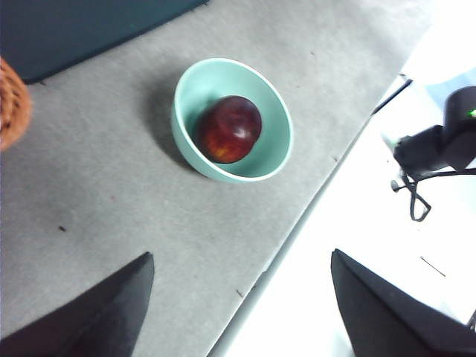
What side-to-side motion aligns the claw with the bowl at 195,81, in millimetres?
left 46
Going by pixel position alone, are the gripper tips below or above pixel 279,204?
below
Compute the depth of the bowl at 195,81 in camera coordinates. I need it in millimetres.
314
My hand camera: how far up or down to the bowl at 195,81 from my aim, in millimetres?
up 46
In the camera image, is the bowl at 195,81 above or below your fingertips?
above
